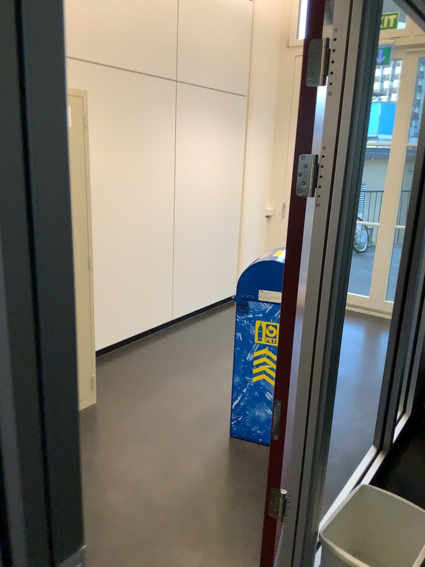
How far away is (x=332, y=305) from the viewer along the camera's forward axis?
1404 mm

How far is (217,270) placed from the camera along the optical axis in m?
4.92

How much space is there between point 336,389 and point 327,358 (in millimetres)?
2154

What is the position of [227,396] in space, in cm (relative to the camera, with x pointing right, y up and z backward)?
(11, -80, -316)

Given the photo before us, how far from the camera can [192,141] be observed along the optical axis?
4164 mm

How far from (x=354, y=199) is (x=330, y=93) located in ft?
0.97

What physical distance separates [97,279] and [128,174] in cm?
87

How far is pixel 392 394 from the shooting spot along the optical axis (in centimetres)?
242

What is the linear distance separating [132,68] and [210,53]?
1.00 m

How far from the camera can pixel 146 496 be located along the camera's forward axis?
2223 mm

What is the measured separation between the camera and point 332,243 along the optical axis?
1364 millimetres

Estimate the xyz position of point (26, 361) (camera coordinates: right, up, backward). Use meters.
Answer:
(-0.22, -0.10, -0.56)

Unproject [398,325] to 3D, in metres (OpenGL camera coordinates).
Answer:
(0.94, -0.24, -2.37)

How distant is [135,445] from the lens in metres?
2.61

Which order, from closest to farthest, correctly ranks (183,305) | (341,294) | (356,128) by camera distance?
(356,128) < (341,294) < (183,305)

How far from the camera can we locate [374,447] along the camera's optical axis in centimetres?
233

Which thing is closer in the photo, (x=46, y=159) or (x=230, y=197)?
(x=46, y=159)

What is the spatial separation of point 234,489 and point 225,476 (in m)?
0.10

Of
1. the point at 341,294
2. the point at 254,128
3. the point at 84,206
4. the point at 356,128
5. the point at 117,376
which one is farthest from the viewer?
the point at 254,128

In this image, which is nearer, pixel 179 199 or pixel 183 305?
pixel 179 199

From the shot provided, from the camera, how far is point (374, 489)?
196 centimetres

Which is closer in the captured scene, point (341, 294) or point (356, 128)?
point (356, 128)

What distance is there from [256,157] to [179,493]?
3.62 metres
